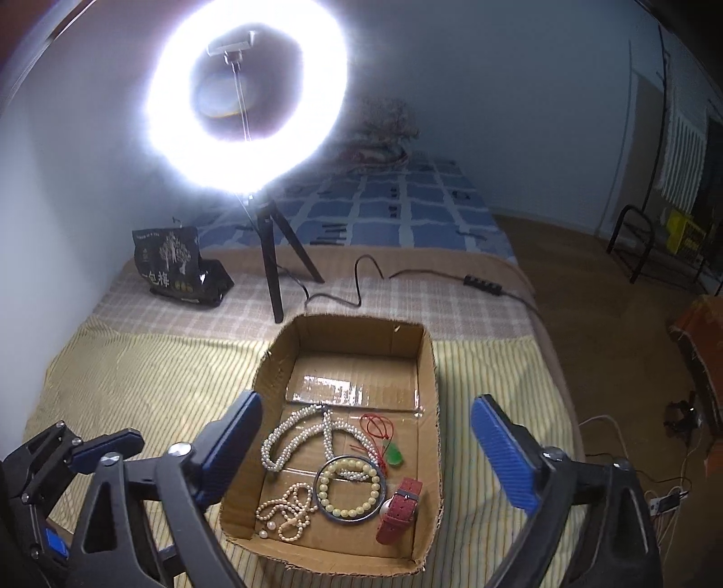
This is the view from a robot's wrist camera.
### Tell me the distance from the viewpoint to the spot at (453,113). Use centimeters.
113.5 cm

### What distance separates the spot at (164,356) from the spot at (559,301), in centimeters?
126.6 cm

### The spot at (376,265) or the spot at (434,507): which one is nearer the camera?
the spot at (434,507)

